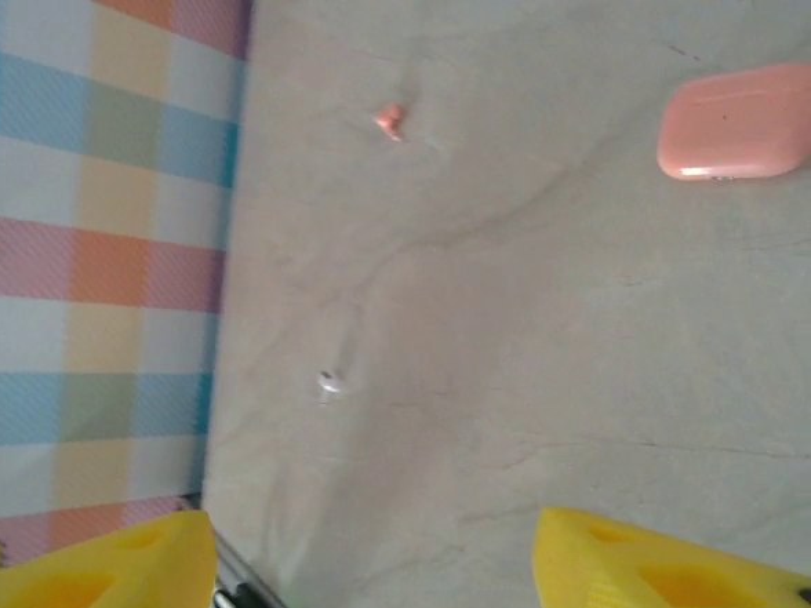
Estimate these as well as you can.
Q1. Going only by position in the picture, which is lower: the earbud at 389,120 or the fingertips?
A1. The fingertips.

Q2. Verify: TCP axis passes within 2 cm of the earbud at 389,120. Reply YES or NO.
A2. NO

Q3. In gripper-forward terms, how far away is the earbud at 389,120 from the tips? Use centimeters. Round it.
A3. 39 cm forward.

